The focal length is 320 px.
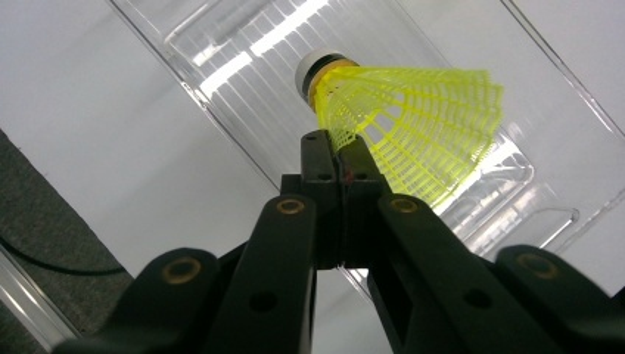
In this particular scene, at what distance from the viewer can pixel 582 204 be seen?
0.241 metres

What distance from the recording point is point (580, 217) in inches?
9.47

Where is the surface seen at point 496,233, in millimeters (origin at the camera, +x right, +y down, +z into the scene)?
(138, 43, 237)

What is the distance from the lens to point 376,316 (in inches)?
9.13

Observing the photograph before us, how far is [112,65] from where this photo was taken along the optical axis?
222 millimetres

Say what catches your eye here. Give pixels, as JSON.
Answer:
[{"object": "held birdie", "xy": [413, 126]}]

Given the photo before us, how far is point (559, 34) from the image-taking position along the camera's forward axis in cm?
23.9

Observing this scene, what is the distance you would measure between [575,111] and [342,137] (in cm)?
22.8

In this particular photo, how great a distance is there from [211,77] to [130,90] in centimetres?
5.8

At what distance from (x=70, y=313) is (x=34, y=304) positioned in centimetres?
9.9

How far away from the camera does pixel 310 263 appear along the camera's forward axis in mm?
62

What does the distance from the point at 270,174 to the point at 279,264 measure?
16.9 cm

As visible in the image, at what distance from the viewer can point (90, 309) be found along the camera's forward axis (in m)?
0.929

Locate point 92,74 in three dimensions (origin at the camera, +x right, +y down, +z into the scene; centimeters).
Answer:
(-15.4, -7.2, 22.2)

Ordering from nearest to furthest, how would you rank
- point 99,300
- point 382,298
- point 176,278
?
point 176,278
point 382,298
point 99,300

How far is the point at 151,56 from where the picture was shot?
0.733 ft

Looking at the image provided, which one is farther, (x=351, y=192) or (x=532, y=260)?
(x=351, y=192)
